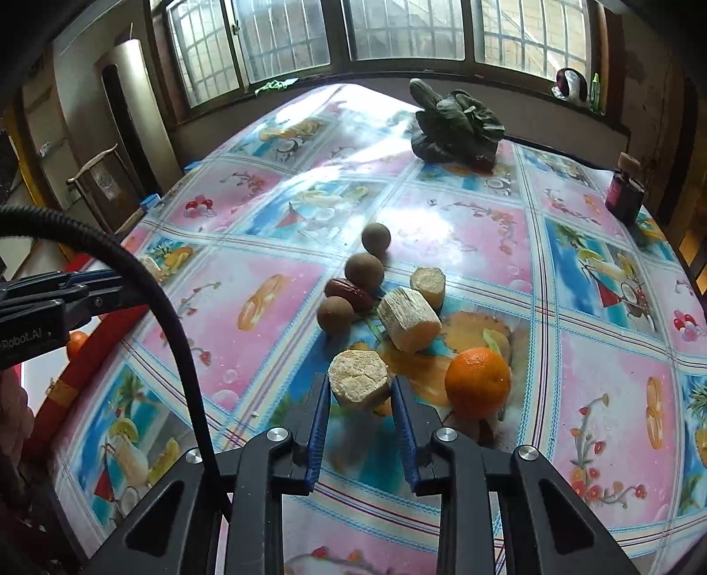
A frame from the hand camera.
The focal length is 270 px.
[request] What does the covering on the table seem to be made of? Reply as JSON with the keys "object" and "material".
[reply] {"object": "table covering", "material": "glossy plastic or vinyl"}
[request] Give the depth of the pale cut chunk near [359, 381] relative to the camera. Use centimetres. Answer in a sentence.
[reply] The distance between the lens and the pale cut chunk near [359, 381] is 11.6 cm.
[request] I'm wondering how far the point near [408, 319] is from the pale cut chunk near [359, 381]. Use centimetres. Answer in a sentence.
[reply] The pale cut chunk near [359, 381] and the point near [408, 319] are 4.2 cm apart.
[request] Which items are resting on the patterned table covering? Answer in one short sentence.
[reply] An orange citrus fruit, pale cut chunks, small brown round objects, a dark red wrinkled item, a dark green bundle and a small dark bottle are on it.
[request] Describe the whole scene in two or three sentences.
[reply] A black two-fingered gripper reaches over a table with a shiny, colourful fruit-patterned covering. A small group of food-like items sits in the middle, with a dark green bundle farther back. Behind the table, a row of barred windows lets daylight into the room.
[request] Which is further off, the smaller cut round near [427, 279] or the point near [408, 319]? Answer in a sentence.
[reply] Of the pair the smaller cut round near [427, 279] and the point near [408, 319], the one farther out is the smaller cut round.
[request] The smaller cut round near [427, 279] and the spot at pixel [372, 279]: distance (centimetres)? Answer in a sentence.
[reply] As the crow flies, the smaller cut round near [427, 279] to the spot at pixel [372, 279] is 3.5 cm.
